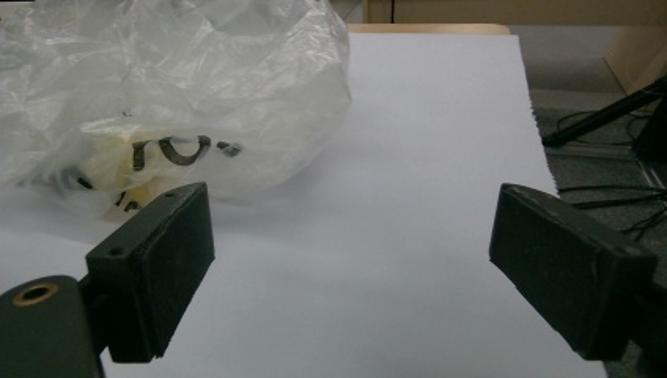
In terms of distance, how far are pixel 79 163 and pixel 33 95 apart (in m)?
0.050

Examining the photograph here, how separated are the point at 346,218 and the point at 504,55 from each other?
0.850 ft

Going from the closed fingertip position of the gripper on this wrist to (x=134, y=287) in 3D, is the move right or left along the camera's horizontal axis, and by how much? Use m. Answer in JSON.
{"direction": "left", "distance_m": 0.046}

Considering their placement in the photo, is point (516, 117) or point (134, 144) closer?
point (134, 144)

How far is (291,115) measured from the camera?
0.690 feet

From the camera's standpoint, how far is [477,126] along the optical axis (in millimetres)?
262

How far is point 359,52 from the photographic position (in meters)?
0.377

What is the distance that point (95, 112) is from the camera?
0.213 m

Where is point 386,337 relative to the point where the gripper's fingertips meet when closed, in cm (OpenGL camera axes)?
(1.5, -6.1, -4.1)

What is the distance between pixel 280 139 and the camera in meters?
0.211

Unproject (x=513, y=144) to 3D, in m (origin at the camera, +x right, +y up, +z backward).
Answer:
(0.129, 0.032, -0.244)

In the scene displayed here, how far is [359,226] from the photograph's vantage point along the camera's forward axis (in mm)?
203

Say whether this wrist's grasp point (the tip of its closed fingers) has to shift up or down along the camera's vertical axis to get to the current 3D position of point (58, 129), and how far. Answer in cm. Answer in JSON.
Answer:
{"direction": "up", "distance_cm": 4.2}

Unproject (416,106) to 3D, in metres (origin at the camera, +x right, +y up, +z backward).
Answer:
(0.071, 0.070, -0.290)

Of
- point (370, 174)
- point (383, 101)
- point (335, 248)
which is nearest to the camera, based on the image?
point (335, 248)

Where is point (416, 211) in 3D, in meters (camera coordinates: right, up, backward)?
(0.050, -0.014, -0.207)

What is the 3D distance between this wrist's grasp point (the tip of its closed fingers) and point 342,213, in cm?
10.0

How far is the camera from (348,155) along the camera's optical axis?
9.95 inches

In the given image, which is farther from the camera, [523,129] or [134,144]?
[523,129]

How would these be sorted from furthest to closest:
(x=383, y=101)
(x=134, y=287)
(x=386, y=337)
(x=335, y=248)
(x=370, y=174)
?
1. (x=383, y=101)
2. (x=370, y=174)
3. (x=335, y=248)
4. (x=386, y=337)
5. (x=134, y=287)

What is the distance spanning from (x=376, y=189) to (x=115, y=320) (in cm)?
17.5

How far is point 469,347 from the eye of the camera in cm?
14.8

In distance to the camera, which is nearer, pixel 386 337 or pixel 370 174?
pixel 386 337

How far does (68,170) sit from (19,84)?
0.202 ft

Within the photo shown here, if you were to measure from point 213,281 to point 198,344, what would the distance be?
3.4 cm

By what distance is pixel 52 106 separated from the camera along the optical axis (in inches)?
8.24

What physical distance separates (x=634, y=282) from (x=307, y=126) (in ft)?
0.575
